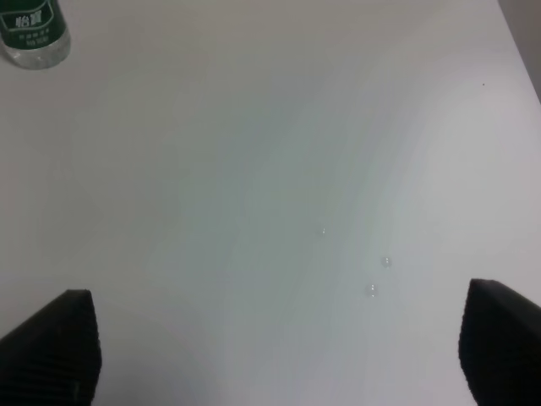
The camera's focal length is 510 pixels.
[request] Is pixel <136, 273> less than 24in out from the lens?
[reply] yes
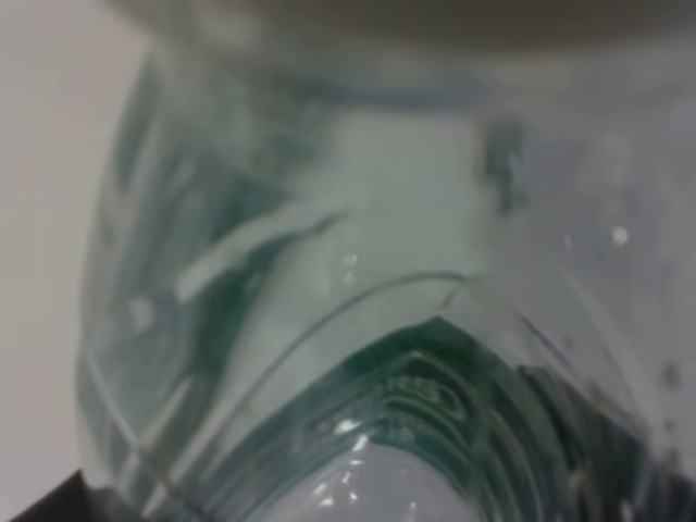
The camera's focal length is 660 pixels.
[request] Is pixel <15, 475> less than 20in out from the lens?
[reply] yes
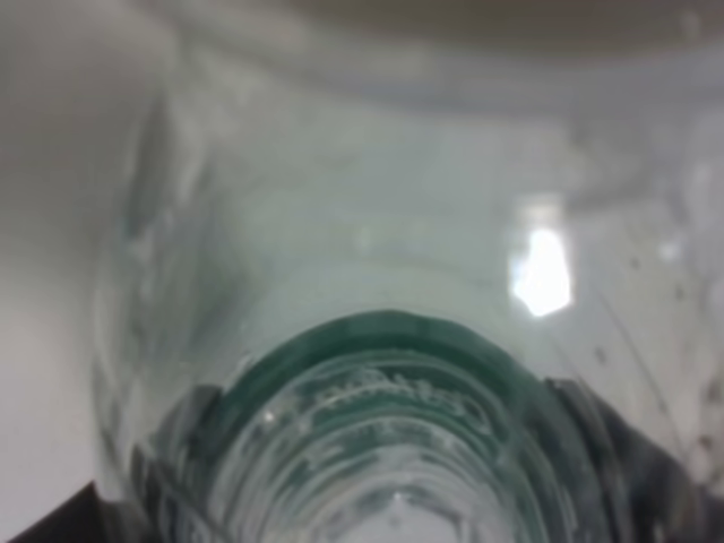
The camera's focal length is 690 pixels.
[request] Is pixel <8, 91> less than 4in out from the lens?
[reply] no
